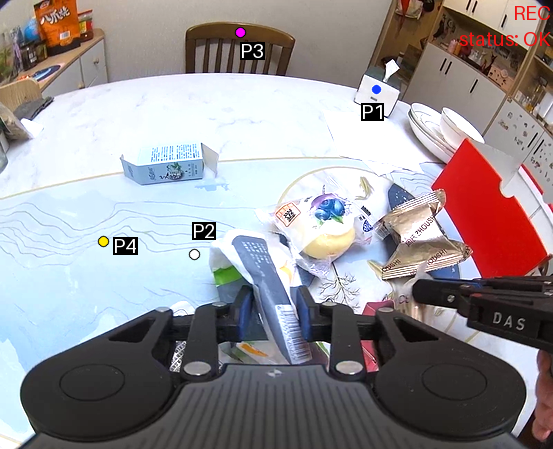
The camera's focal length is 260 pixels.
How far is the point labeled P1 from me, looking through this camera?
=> 46 cm
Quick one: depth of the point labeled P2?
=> 22 cm
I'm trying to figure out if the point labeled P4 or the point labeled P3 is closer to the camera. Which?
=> the point labeled P4
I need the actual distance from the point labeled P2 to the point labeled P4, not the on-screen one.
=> 9 cm
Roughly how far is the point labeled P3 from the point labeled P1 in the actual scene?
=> 73 cm
